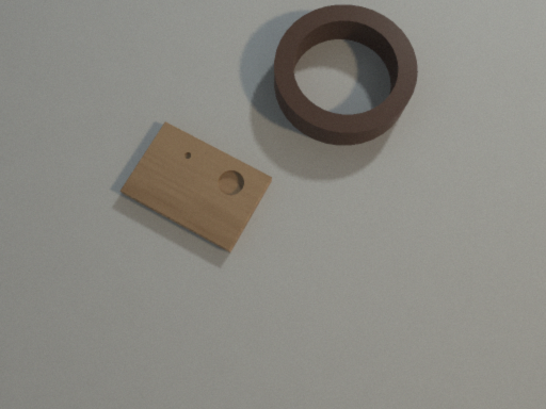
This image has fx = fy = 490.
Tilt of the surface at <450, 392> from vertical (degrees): 90°
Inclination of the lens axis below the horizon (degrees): 75°
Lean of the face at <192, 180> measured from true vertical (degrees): 90°
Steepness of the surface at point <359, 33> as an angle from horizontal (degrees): 90°
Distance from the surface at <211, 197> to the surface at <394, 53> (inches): 7 inches
